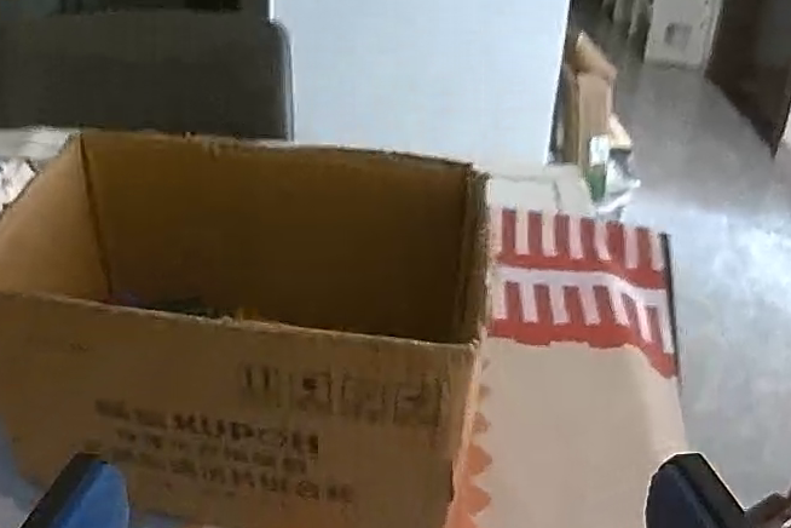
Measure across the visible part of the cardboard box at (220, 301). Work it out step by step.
True size ≈ 20.3 cm
Edges: (192, 520), (241, 143)
Apparent size = √((241 - 192)² + (520 - 143)²) = 380 px
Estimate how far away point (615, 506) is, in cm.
38.8
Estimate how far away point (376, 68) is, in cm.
150.5
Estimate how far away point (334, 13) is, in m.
1.445
